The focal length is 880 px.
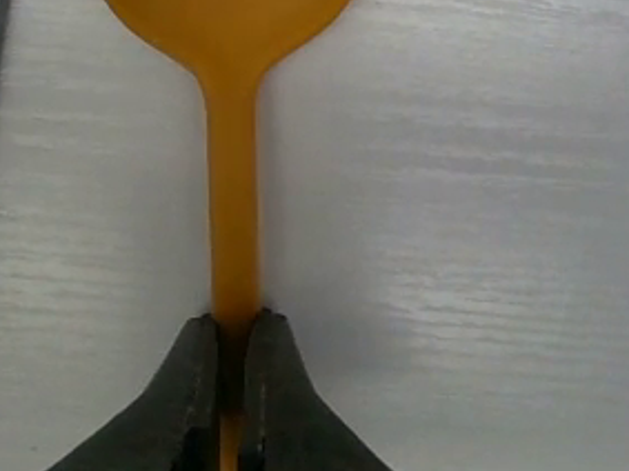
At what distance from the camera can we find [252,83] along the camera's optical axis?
0.14 meters

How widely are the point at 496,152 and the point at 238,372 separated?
2.37 inches

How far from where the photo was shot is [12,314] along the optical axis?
15.1 cm

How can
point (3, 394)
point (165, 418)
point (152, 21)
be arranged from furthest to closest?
1. point (3, 394)
2. point (152, 21)
3. point (165, 418)

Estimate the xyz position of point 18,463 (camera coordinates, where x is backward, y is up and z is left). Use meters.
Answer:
(-0.161, -0.042, 0.055)

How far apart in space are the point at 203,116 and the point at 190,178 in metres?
0.01

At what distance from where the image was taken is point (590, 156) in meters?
0.15

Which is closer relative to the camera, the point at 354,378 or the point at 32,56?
the point at 32,56

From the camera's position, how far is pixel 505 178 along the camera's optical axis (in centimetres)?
14.9

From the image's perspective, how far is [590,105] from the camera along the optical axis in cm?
14.6

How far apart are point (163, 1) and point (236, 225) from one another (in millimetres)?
37

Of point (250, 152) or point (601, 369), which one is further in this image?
point (601, 369)

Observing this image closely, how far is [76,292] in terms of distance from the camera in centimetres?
15.0

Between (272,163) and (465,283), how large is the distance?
0.132 feet

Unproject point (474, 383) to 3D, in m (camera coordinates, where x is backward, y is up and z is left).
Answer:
(-0.162, -0.027, -0.029)

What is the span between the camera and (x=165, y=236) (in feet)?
0.48

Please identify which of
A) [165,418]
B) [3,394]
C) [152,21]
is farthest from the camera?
[3,394]

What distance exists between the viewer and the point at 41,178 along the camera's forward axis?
0.14 m

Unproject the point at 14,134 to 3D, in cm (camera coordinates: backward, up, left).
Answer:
(-14.0, 1.6, 4.9)

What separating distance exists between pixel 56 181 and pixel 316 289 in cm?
4.8

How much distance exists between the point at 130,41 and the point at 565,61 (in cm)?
7.0

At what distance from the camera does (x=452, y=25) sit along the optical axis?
0.14m
